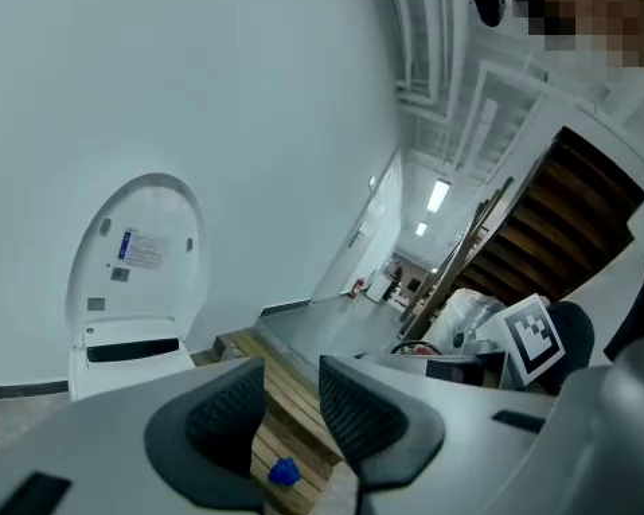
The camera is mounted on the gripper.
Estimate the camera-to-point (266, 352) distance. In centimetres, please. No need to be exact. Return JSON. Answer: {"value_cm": 130}
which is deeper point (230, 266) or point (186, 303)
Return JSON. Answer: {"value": "point (230, 266)"}
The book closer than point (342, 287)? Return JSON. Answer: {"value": null}
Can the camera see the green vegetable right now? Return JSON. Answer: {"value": false}
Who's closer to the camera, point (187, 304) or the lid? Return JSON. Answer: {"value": "lid"}
